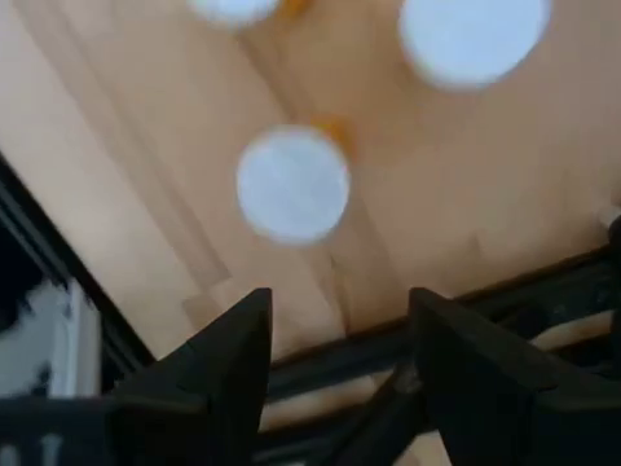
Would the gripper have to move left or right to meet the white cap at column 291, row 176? Left, judging by the image.
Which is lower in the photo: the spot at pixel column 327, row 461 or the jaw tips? The spot at pixel column 327, row 461 is lower in the photo.
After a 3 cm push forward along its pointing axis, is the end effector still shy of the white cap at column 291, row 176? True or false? True.
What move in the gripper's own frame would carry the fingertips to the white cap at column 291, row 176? Shift 1.6 cm left, 2.3 cm up and 4.9 cm forward.
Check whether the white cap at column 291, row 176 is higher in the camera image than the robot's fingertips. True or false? True.
